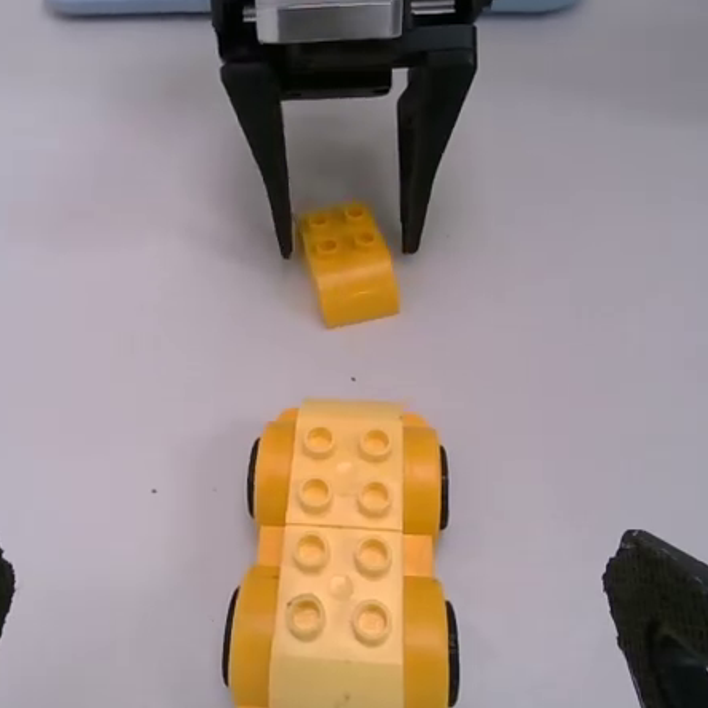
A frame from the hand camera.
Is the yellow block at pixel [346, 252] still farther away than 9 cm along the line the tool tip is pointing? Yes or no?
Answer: Yes.
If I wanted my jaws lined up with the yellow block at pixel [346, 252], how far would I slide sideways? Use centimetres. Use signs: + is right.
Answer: 1.8
